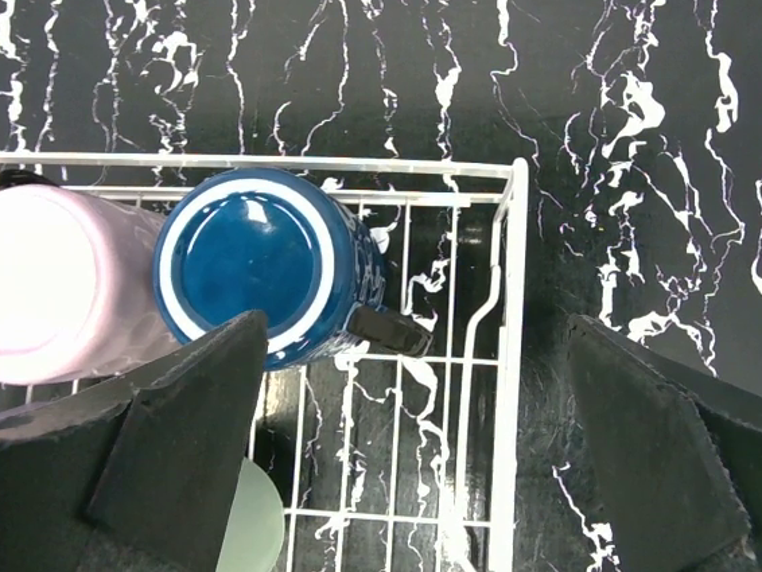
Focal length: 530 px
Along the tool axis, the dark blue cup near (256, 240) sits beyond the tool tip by 2.4 inches.
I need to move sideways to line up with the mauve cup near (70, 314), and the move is 5.4 inches left.
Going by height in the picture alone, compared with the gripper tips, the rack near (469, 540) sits lower.
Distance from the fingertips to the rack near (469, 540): 8.8 inches.
